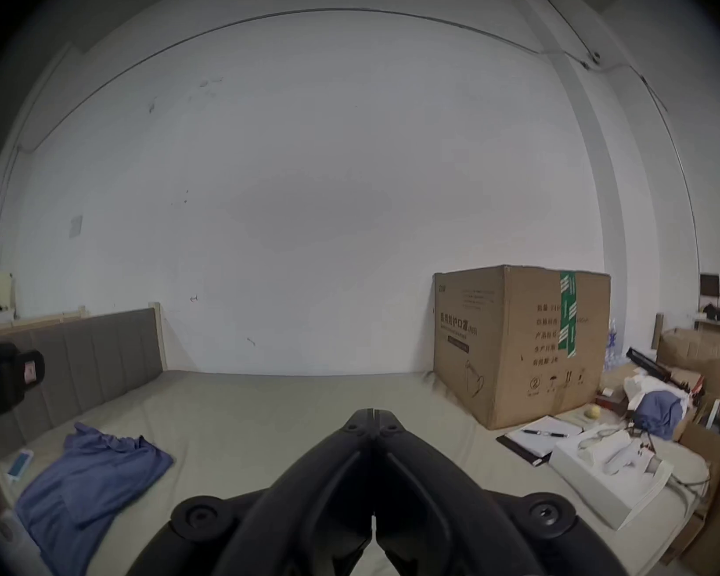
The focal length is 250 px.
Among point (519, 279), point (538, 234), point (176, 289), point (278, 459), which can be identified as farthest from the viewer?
point (538, 234)

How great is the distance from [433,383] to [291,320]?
2.374 feet

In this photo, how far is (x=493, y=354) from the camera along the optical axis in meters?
0.638

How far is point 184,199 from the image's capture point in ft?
3.722

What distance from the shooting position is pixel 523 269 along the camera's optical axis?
599mm

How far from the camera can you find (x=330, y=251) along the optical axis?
1.186 metres

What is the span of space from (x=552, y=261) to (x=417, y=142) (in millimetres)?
1091

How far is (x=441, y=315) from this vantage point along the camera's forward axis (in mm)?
1117

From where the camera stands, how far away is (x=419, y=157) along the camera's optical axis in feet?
3.964

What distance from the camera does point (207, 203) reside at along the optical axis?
1145 mm

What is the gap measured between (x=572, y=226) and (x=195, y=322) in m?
2.415

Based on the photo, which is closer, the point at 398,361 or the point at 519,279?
the point at 519,279

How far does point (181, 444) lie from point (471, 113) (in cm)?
207.8

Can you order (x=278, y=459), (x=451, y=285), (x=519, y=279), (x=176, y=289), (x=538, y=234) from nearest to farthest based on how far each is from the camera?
1. (x=278, y=459)
2. (x=519, y=279)
3. (x=451, y=285)
4. (x=176, y=289)
5. (x=538, y=234)

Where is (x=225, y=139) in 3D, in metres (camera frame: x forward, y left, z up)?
(1.145, 0.773, 0.862)

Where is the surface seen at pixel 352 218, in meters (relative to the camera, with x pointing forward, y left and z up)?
(1.191, 0.037, 0.337)

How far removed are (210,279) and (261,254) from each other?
309 millimetres

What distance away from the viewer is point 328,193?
118.4cm

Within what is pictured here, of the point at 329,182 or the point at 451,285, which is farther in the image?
the point at 329,182

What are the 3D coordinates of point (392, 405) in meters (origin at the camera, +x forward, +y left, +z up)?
(0.817, -0.113, -0.416)

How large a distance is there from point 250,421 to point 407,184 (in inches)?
48.96

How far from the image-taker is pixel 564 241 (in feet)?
4.172
